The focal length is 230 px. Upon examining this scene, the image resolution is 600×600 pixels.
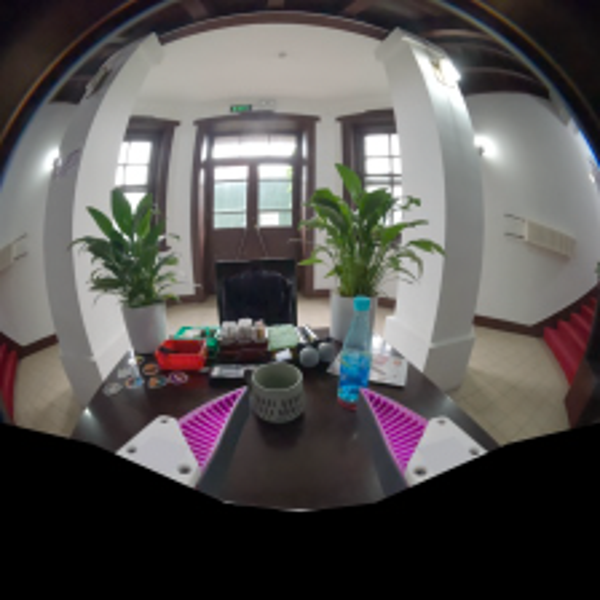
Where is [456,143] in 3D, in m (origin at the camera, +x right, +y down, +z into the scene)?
(0.972, -0.973, 0.944)

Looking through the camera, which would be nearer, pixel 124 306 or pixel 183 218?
pixel 124 306

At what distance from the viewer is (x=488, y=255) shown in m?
2.390

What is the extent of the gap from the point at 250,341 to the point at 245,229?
357.7cm

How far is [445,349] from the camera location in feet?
4.121

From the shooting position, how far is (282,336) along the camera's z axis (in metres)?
0.750

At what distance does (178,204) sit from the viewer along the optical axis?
3288 mm

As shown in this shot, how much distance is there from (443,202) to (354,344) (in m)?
1.143

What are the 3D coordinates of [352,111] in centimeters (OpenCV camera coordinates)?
(91.0, -336.4, 308.6)

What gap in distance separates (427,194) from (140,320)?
1570mm

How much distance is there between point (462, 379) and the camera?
1.400 m

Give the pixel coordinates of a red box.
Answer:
(180, 352)

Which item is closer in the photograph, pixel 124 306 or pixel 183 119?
pixel 124 306

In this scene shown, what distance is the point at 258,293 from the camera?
1.253m

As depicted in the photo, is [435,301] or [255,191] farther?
[255,191]

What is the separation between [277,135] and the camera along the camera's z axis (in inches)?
131.14

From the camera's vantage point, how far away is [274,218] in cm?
390.4

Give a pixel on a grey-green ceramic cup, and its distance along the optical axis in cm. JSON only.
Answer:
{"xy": [277, 392], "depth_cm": 38.2}

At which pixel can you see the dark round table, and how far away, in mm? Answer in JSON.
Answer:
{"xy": [295, 462], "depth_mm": 316}

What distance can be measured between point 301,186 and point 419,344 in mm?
3368
